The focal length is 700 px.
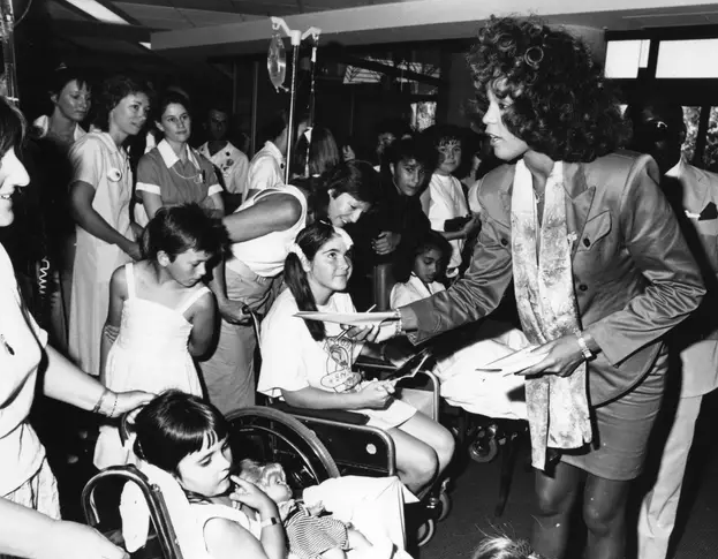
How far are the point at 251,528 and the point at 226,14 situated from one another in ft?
26.5

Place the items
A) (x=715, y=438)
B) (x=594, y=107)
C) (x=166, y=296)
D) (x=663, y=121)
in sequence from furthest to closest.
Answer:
(x=715, y=438) → (x=166, y=296) → (x=663, y=121) → (x=594, y=107)

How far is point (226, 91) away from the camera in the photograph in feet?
54.7

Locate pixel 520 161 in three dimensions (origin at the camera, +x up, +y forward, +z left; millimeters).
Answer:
(325, 1938, -445)

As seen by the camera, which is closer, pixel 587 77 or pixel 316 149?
pixel 587 77

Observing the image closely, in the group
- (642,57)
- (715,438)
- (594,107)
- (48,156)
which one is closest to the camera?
(594,107)

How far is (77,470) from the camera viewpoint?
3.28 metres

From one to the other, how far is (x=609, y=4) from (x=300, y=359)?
4.48m

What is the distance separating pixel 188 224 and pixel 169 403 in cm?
100

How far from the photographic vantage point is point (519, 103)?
176 centimetres

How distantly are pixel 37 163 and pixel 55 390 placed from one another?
2.18 meters

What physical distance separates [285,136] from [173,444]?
8.01 feet

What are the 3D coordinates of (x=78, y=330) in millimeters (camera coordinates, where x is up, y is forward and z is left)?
(-259, 3559, 1429)

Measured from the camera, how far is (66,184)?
3501 millimetres

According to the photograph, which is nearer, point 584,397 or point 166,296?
point 584,397

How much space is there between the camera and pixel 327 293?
2999mm

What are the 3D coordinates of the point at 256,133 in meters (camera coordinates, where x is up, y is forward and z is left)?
(1.94, 9.28, 1.36)

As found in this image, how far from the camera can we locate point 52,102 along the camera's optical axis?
4226 mm

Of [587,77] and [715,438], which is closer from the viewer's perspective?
[587,77]

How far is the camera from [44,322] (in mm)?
3145

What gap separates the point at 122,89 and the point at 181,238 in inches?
54.9

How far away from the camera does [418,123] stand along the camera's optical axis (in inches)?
361

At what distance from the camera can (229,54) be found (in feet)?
32.3
